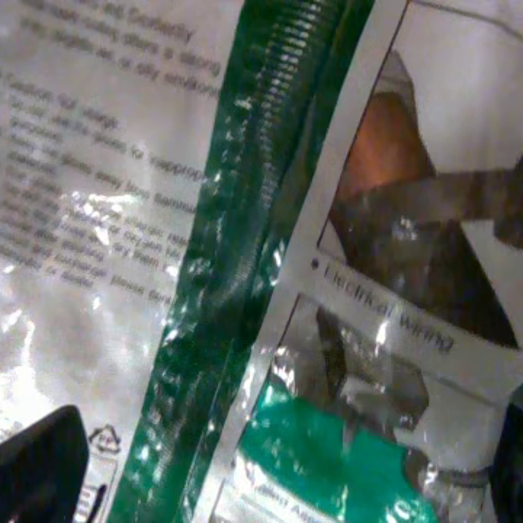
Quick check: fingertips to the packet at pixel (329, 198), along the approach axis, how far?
Roughly 0.006 m
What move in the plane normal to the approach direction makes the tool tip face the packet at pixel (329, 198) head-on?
0.007 m right and 0.047 m up
